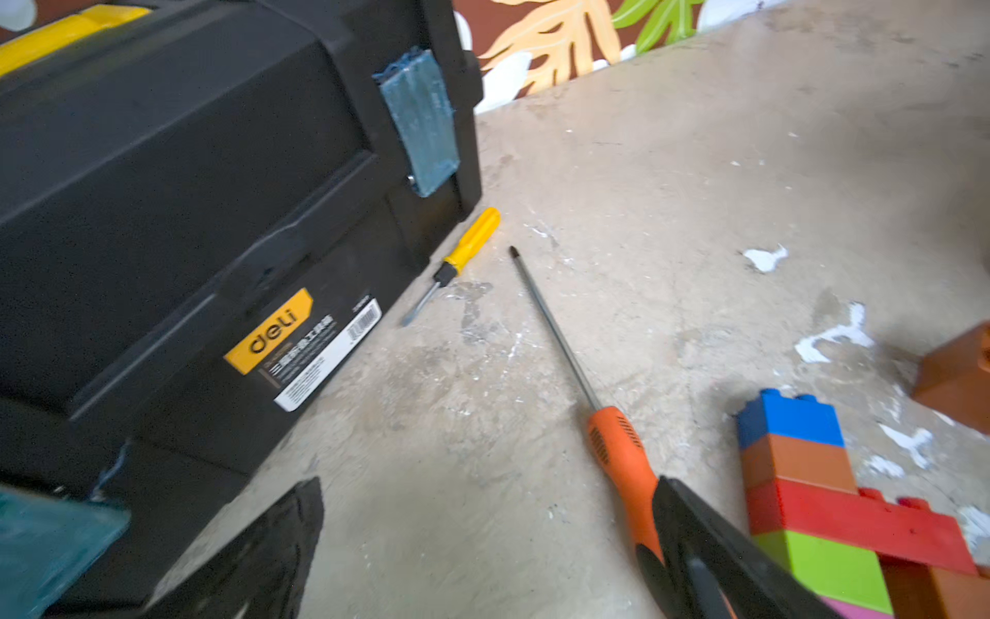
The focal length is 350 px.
If the goal is to move the gripper toward the orange-handled screwdriver at (616,445), is the correct sideways direction left or right? -> right
Relative position in the image: is the orange-handled screwdriver at (616,445) right or left of the black toolbox at (218,228)? -> right
Should the gripper move down or up in the image to stay away from the black toolbox at (218,228)? -> down
Does a forward translation of 200 mm leave the gripper's fingertips short of the point level with the orange-handled screwdriver at (616,445)? -> nope
To place the orange-handled screwdriver at (616,445) at the black toolbox at (218,228), would a person move it down or up in the picture? -> up
